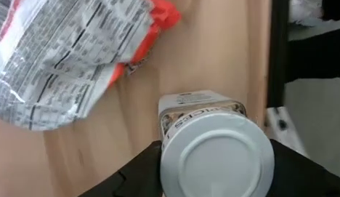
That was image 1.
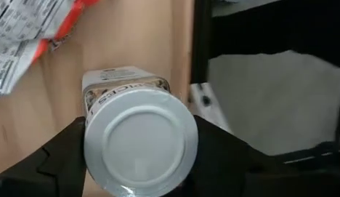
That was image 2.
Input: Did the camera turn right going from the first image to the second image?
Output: yes
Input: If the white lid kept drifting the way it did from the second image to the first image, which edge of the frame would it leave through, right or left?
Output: right
